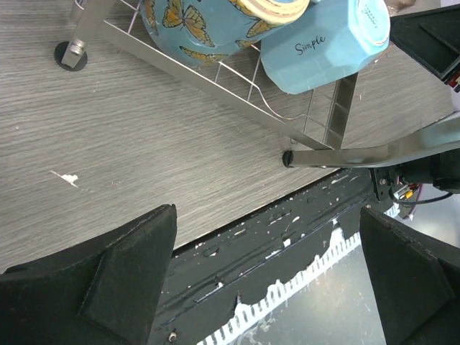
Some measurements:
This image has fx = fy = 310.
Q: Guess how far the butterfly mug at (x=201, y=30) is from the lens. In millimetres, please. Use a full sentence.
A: Relative to the camera, the butterfly mug at (x=201, y=30) sits at a depth of 214 millimeters.
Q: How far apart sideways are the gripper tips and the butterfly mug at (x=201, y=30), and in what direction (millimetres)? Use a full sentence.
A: Centering the tool tip on the butterfly mug at (x=201, y=30) calls for a sideways translation of 47 millimeters to the left.
